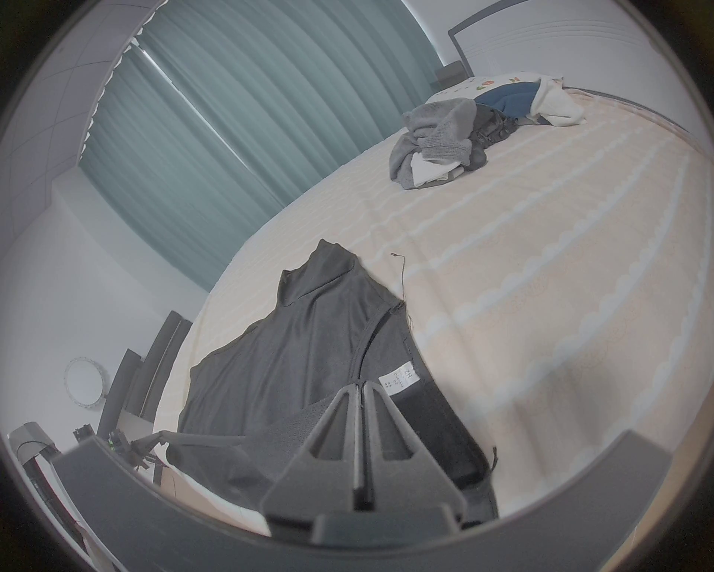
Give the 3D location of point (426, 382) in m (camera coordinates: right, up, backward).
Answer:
(0.057, -0.078, -0.142)

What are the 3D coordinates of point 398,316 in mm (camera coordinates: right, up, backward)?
(44, -32, -198)

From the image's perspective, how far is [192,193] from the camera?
1349mm

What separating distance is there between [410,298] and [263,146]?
65.91 inches

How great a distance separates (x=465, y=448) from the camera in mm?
93

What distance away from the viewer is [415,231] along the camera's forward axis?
10.78 inches

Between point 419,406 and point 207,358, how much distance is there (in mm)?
538

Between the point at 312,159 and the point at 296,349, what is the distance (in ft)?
5.06

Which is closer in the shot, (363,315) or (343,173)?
(363,315)

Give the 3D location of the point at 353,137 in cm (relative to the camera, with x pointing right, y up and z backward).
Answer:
(-1.9, 112.1, -123.9)

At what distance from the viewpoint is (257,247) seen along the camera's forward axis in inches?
35.05

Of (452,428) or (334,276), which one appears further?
(334,276)

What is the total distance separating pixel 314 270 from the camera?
1.193ft

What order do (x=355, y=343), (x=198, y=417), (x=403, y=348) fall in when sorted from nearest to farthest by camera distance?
(x=403, y=348), (x=355, y=343), (x=198, y=417)

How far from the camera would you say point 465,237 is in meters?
0.22

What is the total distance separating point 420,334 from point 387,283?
3.28 inches

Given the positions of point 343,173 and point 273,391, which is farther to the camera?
point 343,173

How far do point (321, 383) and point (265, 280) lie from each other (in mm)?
394

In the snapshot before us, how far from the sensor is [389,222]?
327mm

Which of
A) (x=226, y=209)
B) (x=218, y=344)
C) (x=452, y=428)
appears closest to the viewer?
(x=452, y=428)

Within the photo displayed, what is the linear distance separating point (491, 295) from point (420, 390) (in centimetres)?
10.8

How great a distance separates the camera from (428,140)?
280 mm

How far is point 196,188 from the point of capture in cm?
133.3
